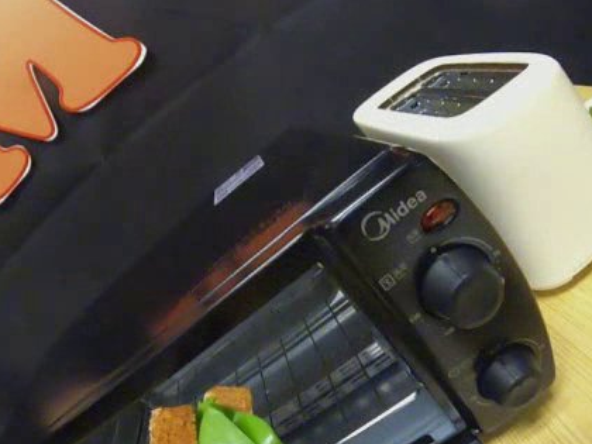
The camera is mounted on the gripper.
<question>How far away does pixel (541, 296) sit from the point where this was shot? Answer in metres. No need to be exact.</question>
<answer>Around 0.30 metres.</answer>
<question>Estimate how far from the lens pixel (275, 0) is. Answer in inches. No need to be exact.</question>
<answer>Around 22 inches.</answer>
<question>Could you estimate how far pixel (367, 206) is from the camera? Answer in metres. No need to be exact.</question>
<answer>Around 0.17 metres.</answer>
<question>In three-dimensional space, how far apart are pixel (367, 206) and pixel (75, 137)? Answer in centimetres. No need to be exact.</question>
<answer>Around 54 centimetres.</answer>
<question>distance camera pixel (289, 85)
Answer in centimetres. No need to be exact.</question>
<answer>Around 61 centimetres.</answer>
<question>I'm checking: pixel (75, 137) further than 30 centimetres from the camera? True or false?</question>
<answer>True.</answer>
